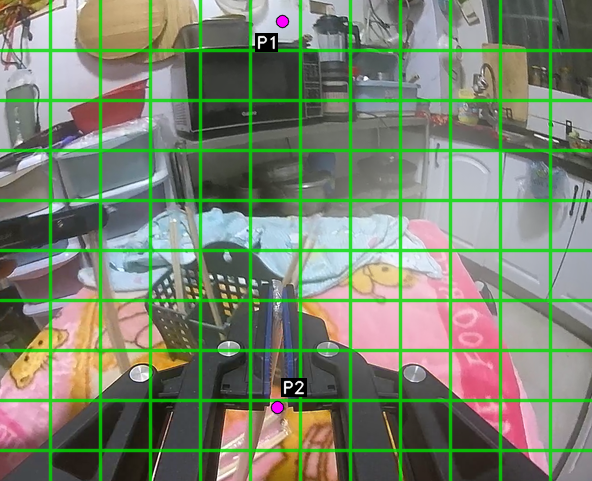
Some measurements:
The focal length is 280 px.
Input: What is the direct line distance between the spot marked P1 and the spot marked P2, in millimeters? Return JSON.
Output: {"estimate_mm": 1434}
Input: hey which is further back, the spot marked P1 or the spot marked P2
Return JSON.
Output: {"estimate": "spot marked P1"}
